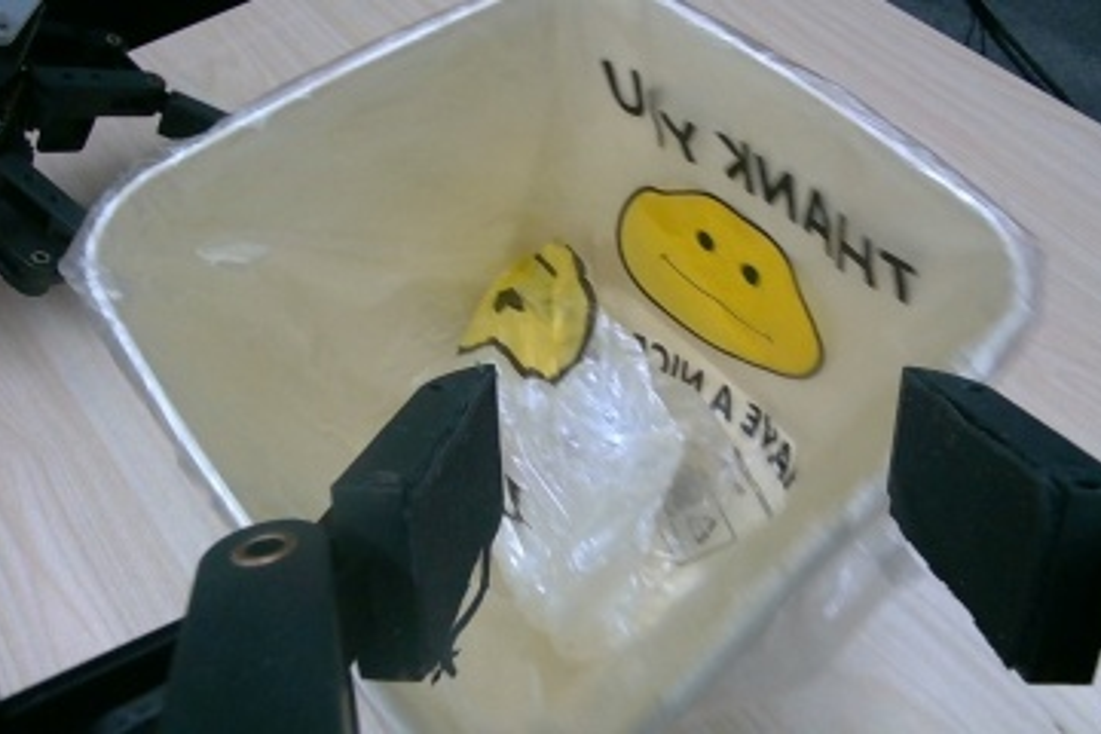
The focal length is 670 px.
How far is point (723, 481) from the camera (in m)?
0.251
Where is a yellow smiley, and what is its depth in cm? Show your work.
Location: (708, 267)
Opposite edges: (627, 207), (821, 352)
Apparent span = sqrt((821 - 627)^2 + (352 - 207)^2) = 242 px
True span: about 8.6 cm
Depth = focal length * true span / apparent span = 670 * 8.6 / 242 = 23.8 cm
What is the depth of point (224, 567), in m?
0.062
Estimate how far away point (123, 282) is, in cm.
13.6
